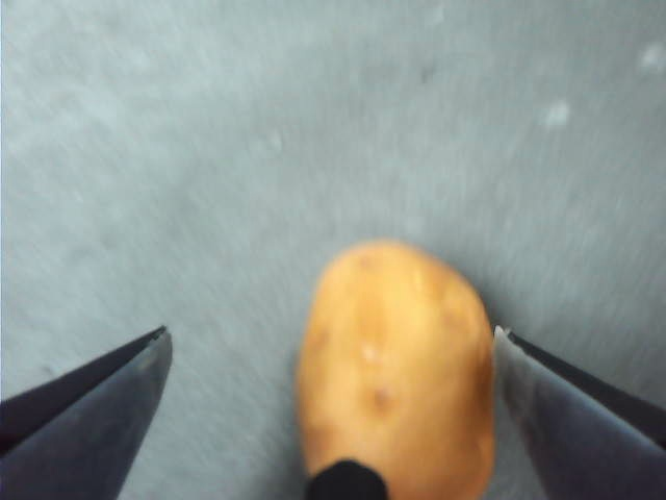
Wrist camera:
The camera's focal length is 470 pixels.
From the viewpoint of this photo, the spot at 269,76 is 29.4 cm away.
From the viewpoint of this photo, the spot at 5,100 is 31.6 cm away.
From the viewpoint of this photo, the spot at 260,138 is 26.5 cm away.
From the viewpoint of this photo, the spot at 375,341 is 13.5 cm away.
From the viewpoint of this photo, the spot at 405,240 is 21.5 cm away.
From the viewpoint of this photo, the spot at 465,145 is 24.3 cm away.
